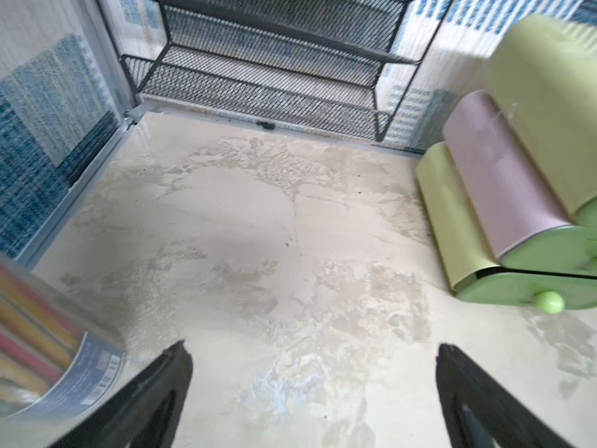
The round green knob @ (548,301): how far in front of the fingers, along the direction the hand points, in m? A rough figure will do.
0.15 meters
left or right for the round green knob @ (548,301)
Right
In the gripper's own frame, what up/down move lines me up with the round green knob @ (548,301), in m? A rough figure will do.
0.12 meters down
